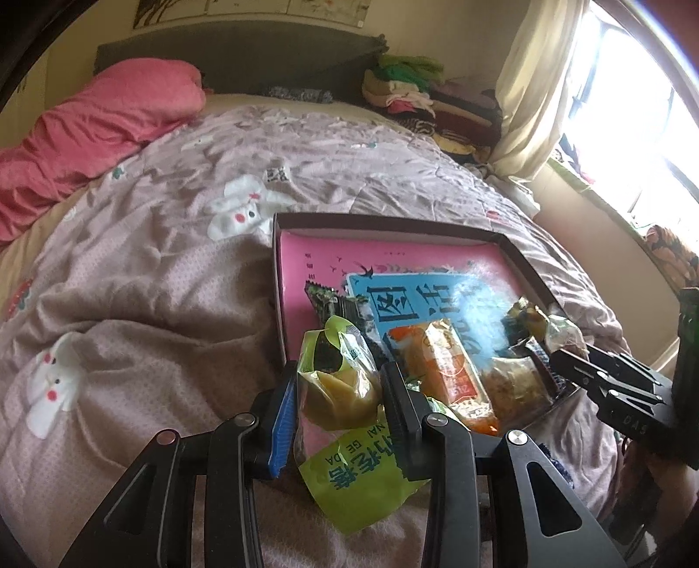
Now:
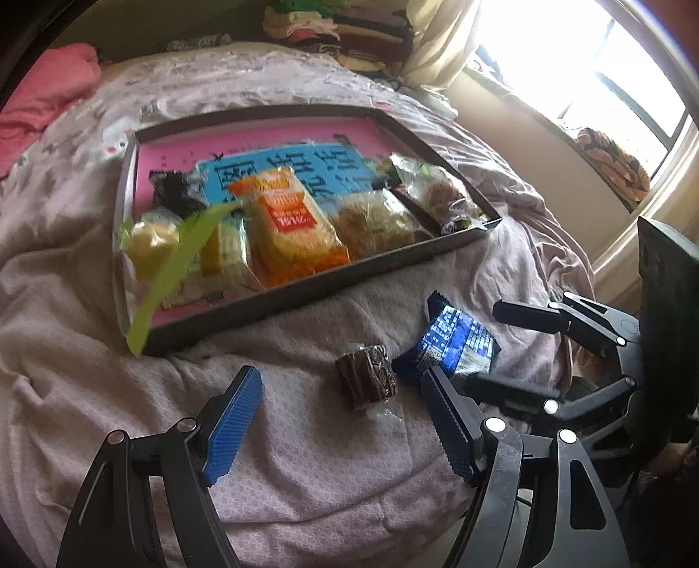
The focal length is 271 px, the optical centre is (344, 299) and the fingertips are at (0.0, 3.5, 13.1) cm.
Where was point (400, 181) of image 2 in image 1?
[528, 332]
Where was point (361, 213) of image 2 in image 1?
[511, 382]
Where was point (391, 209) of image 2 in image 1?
[531, 377]
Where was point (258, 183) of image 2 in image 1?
[427, 340]
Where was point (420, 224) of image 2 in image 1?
[544, 385]
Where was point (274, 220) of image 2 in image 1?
[446, 390]
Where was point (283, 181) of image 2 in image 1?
[446, 339]
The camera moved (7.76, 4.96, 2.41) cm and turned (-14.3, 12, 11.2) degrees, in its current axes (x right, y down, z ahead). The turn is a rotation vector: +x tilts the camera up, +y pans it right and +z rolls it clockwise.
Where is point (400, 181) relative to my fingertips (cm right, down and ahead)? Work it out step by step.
In image 1: (528, 332)
Lens distortion: too large to triangulate
Estimated depth ≈ 22.0 cm
Right of the camera ≈ 5.0 cm
Down from the camera ≈ -10.5 cm
Offset = (right, down, depth) − fingertips = (5.0, -10.5, 22.0) − (0.0, 3.5, 13.1) = (5.0, -14.0, 8.9) cm
If I closed now, would that point be between the fingertips? no
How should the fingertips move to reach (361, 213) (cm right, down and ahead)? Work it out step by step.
In image 1: (511, 382)
Lens distortion: too large to triangulate
Estimated depth ≈ 16.6 cm
Right of the camera = (x − centre x) × depth / focal length = (361 − 344) × 16.6 / 271 = 1.0 cm
Down from the camera = (y − centre y) × depth / focal length = (213 − 299) × 16.6 / 271 = -5.3 cm
Offset = (right, down, depth) − fingertips = (1.0, -5.3, 16.6) − (0.0, 3.5, 13.1) = (1.0, -8.8, 3.5) cm
If I closed now, would that point be between the fingertips? no
